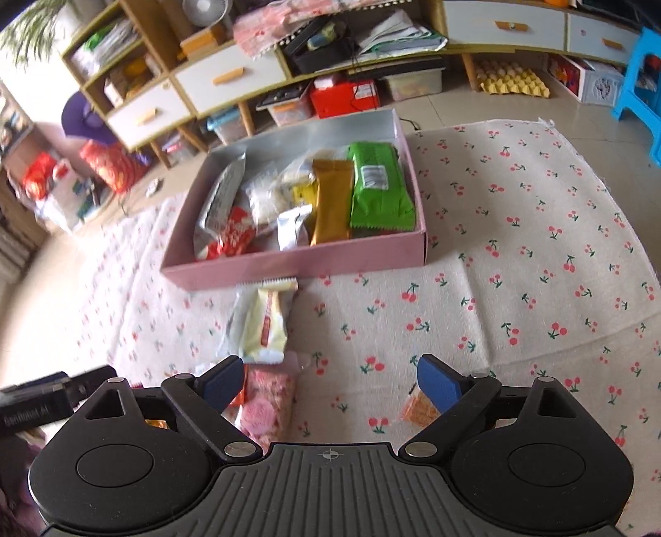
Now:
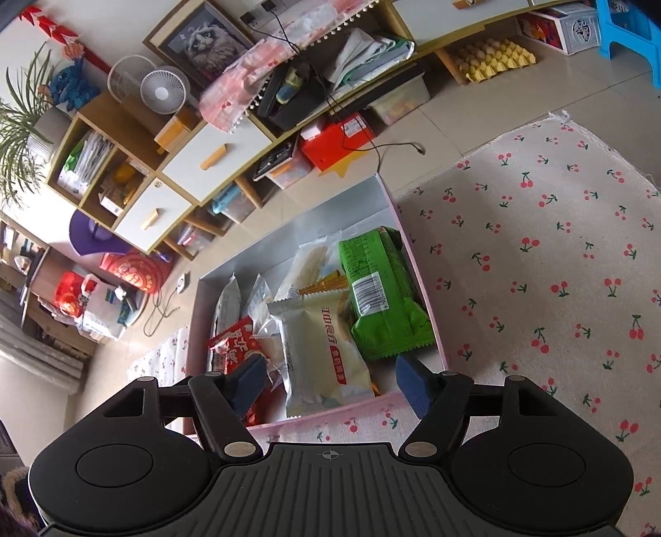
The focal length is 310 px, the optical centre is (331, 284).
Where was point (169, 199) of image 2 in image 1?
[171, 102]
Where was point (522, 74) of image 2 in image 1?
[532, 102]
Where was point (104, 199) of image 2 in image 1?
[109, 87]
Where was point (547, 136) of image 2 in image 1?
[531, 130]
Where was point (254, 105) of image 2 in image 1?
[284, 42]
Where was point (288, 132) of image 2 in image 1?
[304, 76]
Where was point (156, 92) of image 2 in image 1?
[198, 2]
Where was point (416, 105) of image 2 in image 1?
[426, 93]
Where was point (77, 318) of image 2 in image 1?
[39, 202]
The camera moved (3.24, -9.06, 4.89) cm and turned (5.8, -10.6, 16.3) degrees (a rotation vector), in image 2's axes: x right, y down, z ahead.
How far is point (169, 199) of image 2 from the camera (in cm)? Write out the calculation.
In image 1: (171, 102)
Lens distortion: too large to triangulate
Depth ≈ 99.8 cm
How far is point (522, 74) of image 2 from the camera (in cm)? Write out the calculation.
In image 1: (532, 102)
Lens distortion: too large to triangulate
Depth ≈ 69.1 cm
